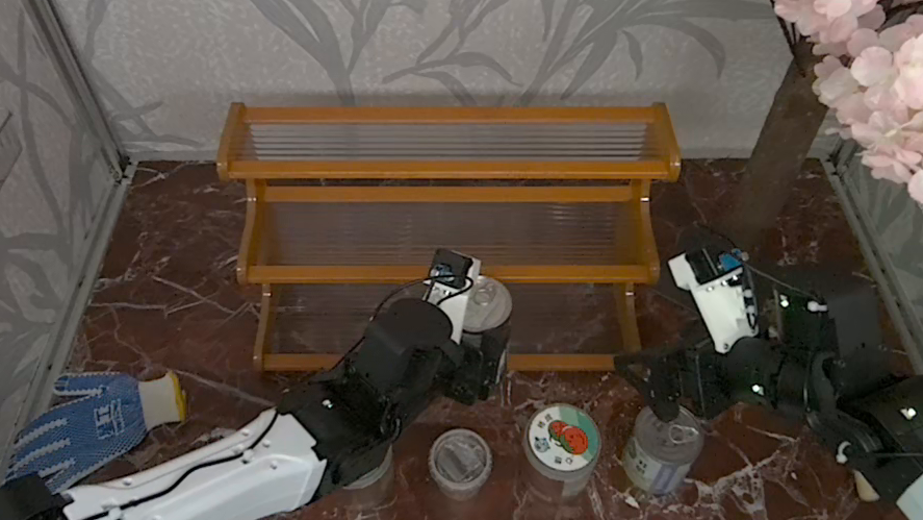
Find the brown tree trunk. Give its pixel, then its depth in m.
(767, 188), 0.915 m
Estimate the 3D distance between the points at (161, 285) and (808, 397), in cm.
84.5
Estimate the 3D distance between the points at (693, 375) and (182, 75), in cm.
86.1
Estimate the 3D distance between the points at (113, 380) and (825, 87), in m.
0.873
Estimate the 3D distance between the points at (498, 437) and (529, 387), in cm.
8.0
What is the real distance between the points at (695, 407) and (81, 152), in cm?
98.4
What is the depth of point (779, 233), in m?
1.136
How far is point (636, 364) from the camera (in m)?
0.696
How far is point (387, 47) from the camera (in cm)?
112.1
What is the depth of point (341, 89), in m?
1.177
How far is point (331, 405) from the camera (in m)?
0.622
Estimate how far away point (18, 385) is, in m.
1.012
